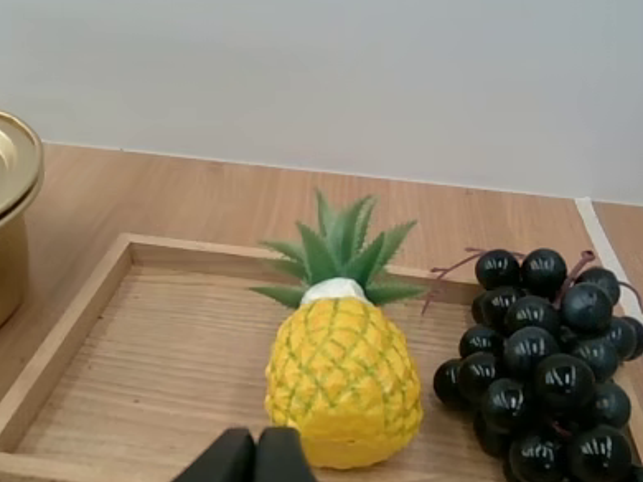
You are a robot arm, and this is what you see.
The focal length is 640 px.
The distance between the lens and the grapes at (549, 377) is 22 cm.
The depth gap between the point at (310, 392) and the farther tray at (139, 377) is 7 cm.
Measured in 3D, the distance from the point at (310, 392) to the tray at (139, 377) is 10 cm.
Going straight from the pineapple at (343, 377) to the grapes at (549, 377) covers 7 cm.
